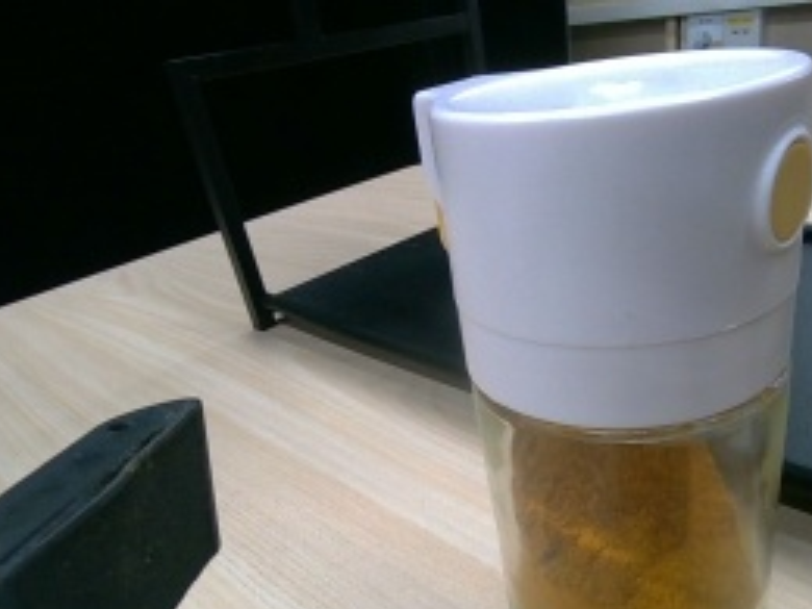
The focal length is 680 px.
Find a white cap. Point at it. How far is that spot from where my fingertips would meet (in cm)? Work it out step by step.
Where the fingertips would meet: at (526, 427), depth ≈ 11.2 cm
White cap: at (619, 170), depth ≈ 8.9 cm
Forward = object depth − fingertip depth = 8.9 − 11.2 = -2.3 cm
Right of the fingertips ≈ 1.0 cm
Down from the fingertips ≈ -3.5 cm
Distance = √(forward² + right² + down²) = √((-2.3)² + 1.0² + (-3.5)²) = 4.3 cm
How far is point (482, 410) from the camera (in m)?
0.125
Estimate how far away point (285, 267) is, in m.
0.459
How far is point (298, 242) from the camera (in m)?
0.504
